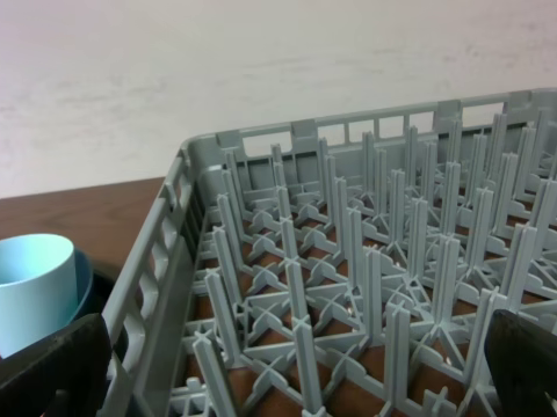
<question>Should a hand pushing the light blue cup toward the gripper rest on its right side, camera's view?</question>
<answer>no</answer>
<question>When the large grey plastic dishwasher rack at column 395, row 242 is dragged toward the photo's centre, which side of it leads, left or right?</question>
<answer>left</answer>
<question>Hit the light blue cup sideways toward the nearest side edge of the frame. Which way is that, right or left?</question>
<answer>left</answer>
